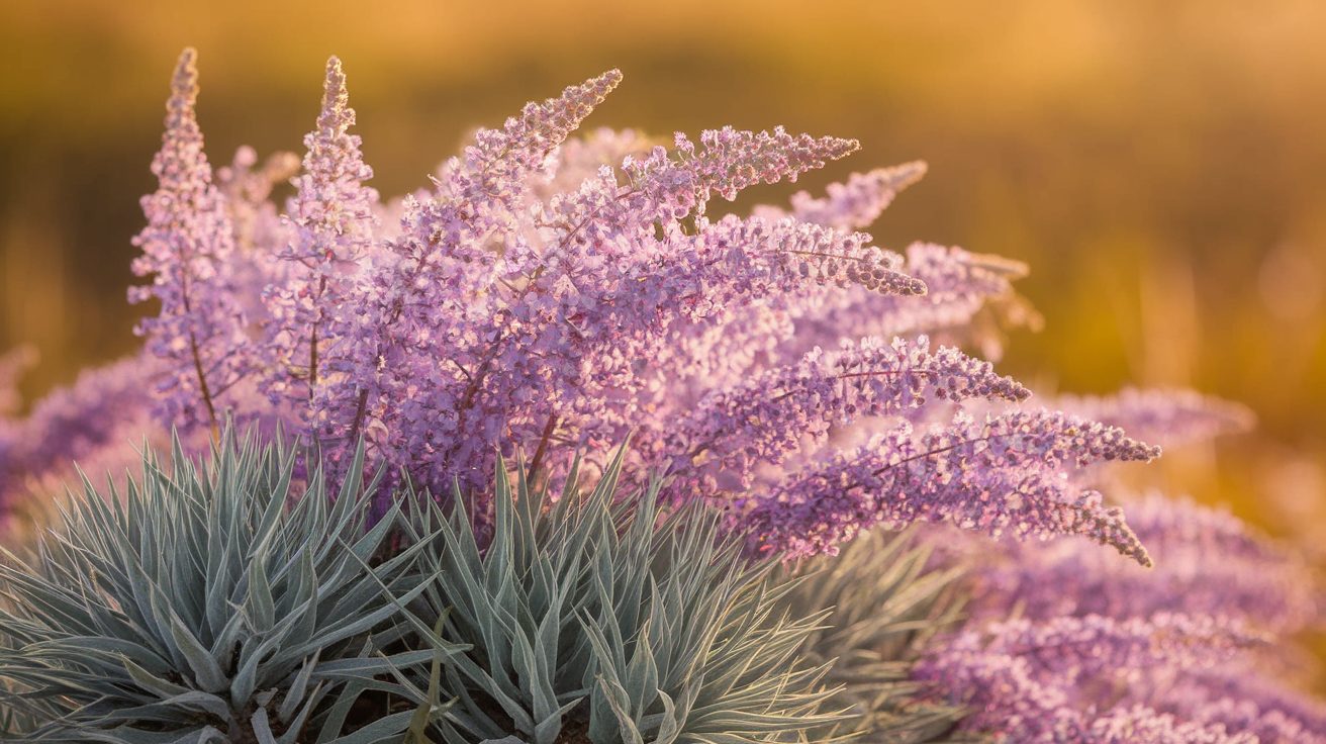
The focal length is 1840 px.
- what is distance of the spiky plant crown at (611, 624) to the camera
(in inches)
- 23.1 inches
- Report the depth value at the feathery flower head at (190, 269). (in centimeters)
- 72.2 centimeters
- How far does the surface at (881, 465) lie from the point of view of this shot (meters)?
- 0.641 meters
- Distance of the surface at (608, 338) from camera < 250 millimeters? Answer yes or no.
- no
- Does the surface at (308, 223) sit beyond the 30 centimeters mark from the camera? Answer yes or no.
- yes
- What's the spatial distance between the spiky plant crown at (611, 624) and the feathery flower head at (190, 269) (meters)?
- 0.247 meters
